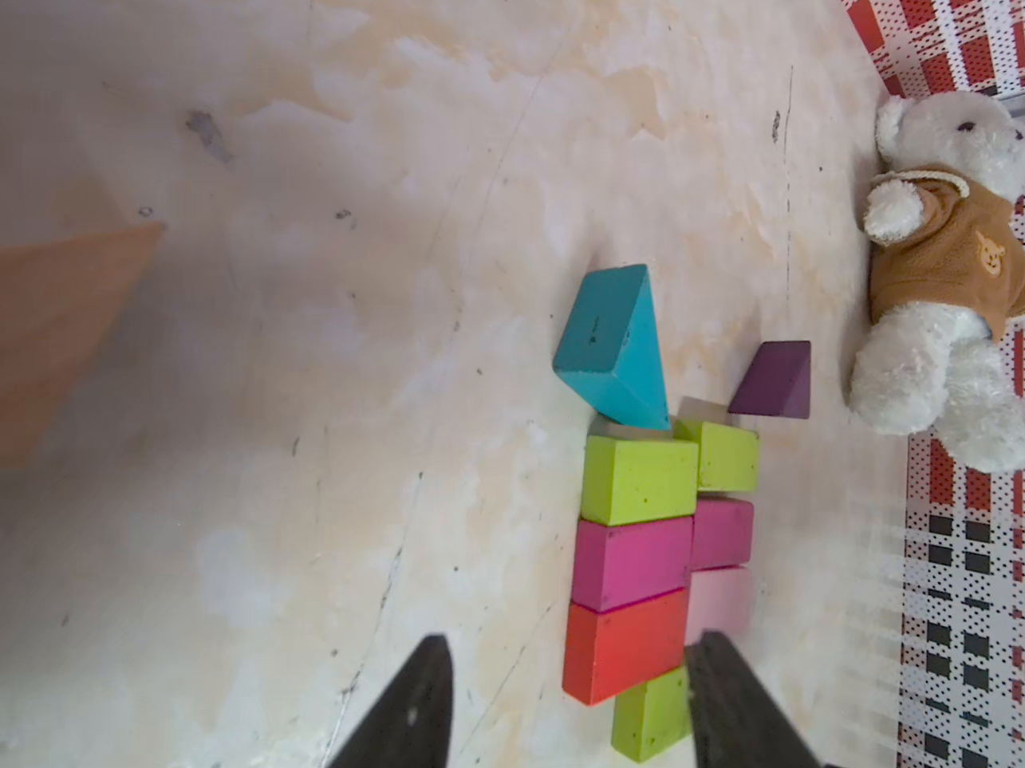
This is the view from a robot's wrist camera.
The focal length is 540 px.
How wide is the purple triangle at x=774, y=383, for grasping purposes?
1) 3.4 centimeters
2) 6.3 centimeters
1) 3.4 centimeters

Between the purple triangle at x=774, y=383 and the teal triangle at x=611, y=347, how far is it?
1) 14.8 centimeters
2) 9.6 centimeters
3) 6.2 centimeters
1) 14.8 centimeters

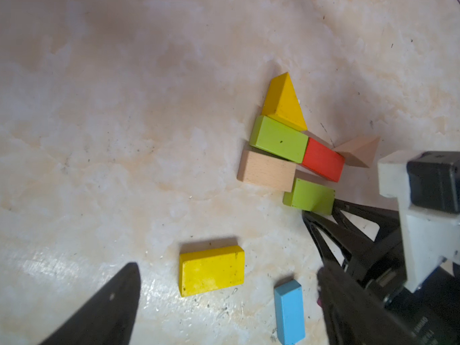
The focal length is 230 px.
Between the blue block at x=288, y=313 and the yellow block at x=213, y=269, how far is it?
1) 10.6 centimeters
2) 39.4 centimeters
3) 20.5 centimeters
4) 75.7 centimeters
1) 10.6 centimeters

